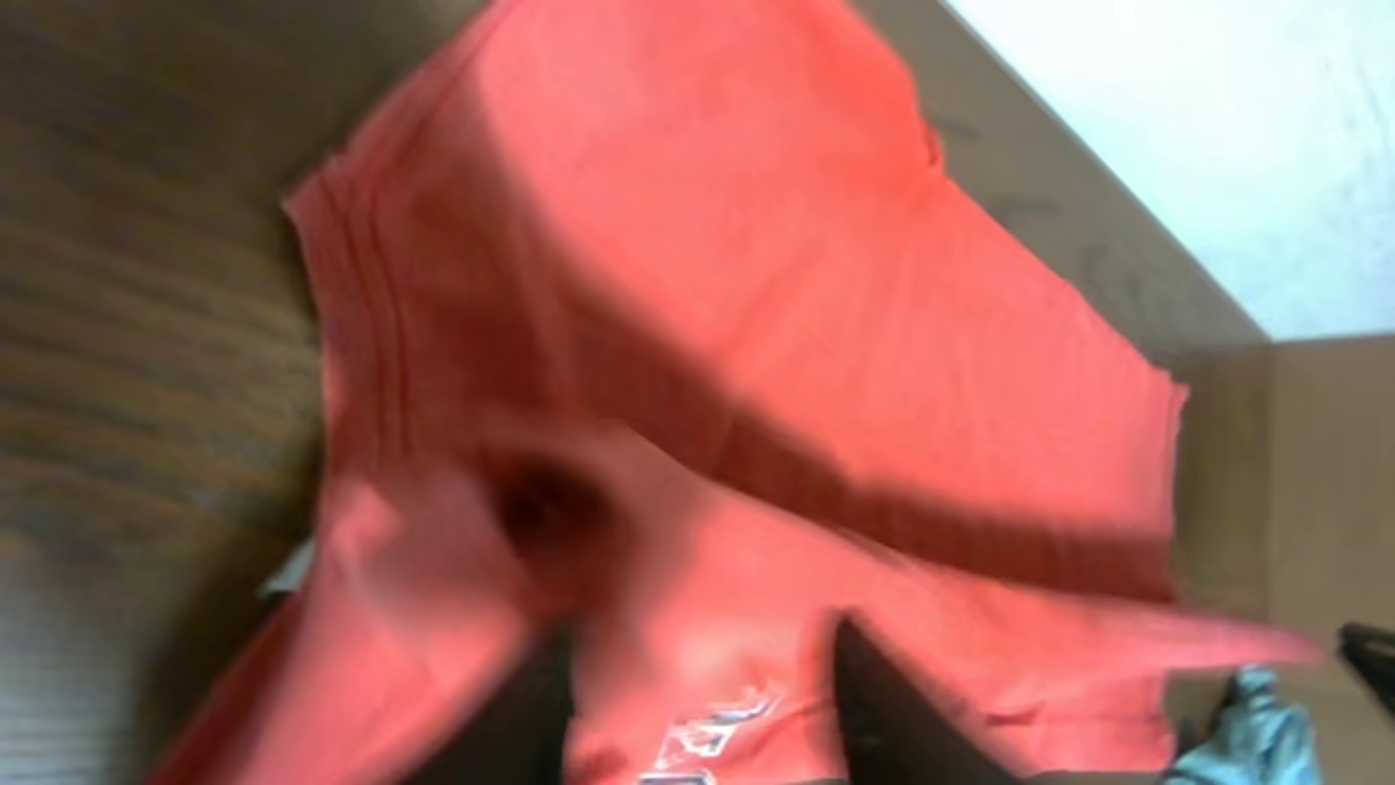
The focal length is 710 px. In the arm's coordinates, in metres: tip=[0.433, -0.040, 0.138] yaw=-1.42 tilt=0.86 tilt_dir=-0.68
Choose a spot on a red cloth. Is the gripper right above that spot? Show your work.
Red cloth: at (646, 232)
Where the gripper would land: (375, 538)
Offset right in the picture ~ 0.096 m
Offset up in the picture ~ 0.111 m
Picture right, in the arm's axes = (cos(yaw), sin(yaw)) = (cos(-1.42), sin(-1.42)) = (0.150, -0.989)
Picture up, in the arm's axes = (-sin(yaw), cos(yaw)) = (0.989, 0.150)
Move = offset right * picture right + offset up * picture up = 0.096 * (0.150, -0.989) + 0.111 * (0.989, 0.150) = (0.124, -0.078) m
New position = tip + move = (0.433, -0.040) + (0.124, -0.078) = (0.557, -0.118) m
Distance to move = sqrt(0.124**2 + (-0.078)**2) = 0.146 m
Lined up (within 0.02 m)? 0.146 >= 0.02, so no
